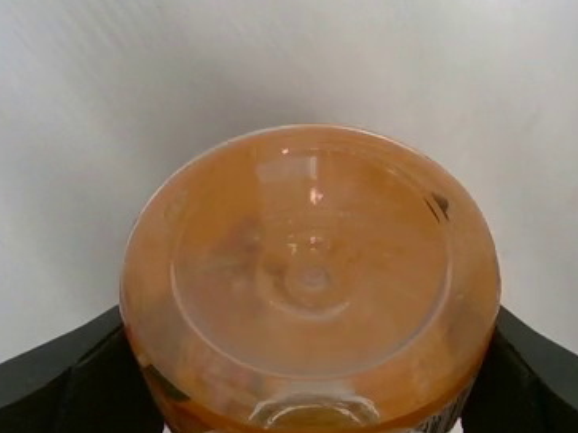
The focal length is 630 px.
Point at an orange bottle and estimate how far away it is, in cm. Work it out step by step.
Pixel: (308, 300)
Edges: (127, 249), (463, 398)
Size in pixels = √((463 − 127)² + (398 − 249)²) = 368 px
Actual size ≈ 6.2 cm
Distance from the camera = focal length × actual size / size in pixels = 630 × 6.2 / 368 = 10.6 cm
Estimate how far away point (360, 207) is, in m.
0.112
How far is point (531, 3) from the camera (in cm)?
20.4
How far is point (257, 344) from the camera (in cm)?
9.7
